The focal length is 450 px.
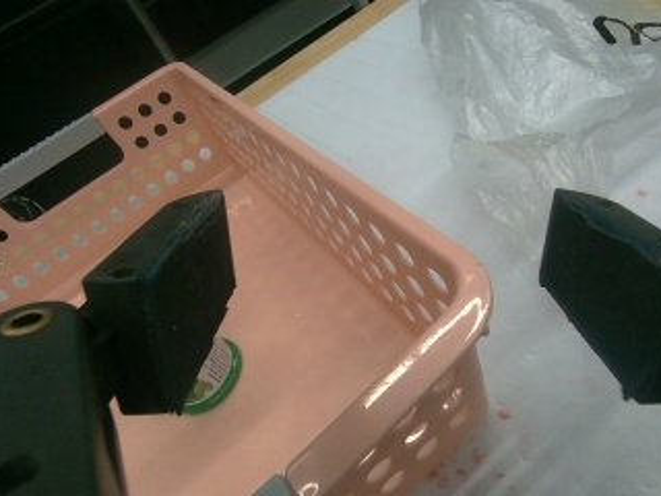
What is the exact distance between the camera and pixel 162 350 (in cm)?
7.8

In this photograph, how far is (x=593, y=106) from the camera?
0.239 metres

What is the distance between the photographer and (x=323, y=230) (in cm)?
22.2

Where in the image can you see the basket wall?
[445,311]

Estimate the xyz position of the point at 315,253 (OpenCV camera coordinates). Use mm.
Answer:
(-8, 3, 253)

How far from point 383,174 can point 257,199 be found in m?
0.088

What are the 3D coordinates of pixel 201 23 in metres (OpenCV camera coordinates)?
(-0.428, -0.752, 1.537)

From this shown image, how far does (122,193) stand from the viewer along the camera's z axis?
0.324 metres

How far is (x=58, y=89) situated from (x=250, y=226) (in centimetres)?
158.4

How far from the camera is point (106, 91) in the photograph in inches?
61.68

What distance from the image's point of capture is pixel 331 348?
0.208m

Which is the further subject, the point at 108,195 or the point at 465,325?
the point at 108,195

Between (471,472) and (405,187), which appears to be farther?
(405,187)

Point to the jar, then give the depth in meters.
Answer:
[217, 375], 0.211 meters

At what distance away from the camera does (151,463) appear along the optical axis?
0.674ft

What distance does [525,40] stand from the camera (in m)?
0.265

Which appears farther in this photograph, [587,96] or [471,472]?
[587,96]

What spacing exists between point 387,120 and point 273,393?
0.204m

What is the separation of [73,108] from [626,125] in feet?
5.749
